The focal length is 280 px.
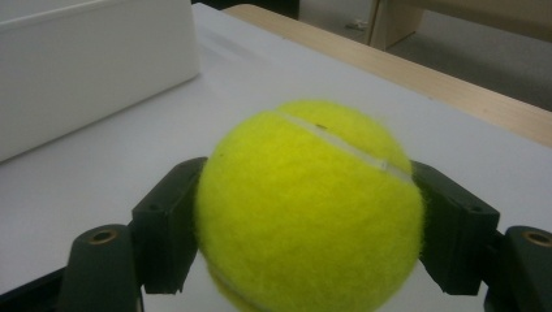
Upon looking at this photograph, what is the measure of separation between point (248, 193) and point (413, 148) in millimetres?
204

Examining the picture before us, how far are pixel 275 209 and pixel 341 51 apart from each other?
0.38 m

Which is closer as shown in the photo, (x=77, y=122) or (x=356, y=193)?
(x=356, y=193)

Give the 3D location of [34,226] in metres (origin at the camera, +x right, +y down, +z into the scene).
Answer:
(-0.161, 0.048, 0.187)

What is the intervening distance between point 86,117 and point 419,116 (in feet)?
0.98

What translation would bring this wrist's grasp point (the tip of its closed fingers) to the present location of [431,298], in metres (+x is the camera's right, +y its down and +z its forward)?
(0.078, 0.073, 0.043)

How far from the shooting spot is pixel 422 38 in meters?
1.84

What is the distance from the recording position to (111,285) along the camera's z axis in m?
0.05

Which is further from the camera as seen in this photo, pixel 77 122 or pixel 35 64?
pixel 77 122

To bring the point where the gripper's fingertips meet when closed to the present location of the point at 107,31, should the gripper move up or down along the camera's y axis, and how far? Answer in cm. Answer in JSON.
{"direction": "up", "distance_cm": 10.4}

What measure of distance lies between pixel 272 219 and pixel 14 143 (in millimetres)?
257

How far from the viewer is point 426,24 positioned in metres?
1.99

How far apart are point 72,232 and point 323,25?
2.11 metres

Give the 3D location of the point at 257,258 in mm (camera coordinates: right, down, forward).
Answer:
(-4, 25, 69)

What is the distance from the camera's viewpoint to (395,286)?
7.5cm

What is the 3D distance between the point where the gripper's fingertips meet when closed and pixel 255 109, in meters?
0.17

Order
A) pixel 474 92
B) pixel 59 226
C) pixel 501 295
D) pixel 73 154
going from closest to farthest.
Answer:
pixel 501 295 → pixel 59 226 → pixel 73 154 → pixel 474 92

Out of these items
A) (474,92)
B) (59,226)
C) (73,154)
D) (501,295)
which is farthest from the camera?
(474,92)

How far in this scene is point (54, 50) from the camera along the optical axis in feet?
0.67

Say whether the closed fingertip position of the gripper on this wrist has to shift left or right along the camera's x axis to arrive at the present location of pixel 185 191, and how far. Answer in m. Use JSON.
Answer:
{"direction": "left", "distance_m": 0.033}

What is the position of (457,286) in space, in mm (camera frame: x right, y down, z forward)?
(46, 33, 71)

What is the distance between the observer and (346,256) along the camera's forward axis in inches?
2.65

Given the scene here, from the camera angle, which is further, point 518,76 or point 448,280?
point 518,76

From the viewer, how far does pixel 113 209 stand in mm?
196

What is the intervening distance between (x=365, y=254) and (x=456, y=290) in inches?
1.06

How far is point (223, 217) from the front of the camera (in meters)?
0.07

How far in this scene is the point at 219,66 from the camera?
1.064ft
